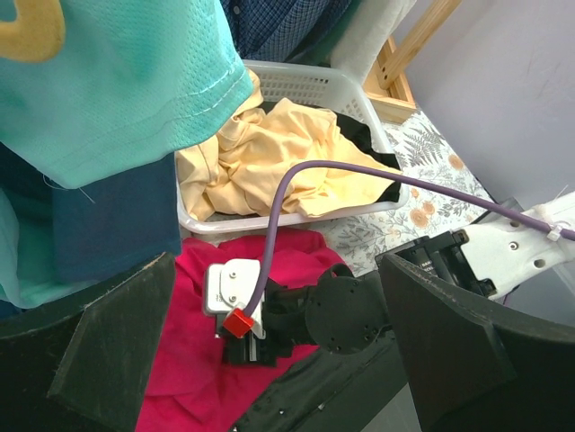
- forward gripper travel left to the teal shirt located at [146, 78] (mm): 29
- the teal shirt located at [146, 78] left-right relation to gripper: left
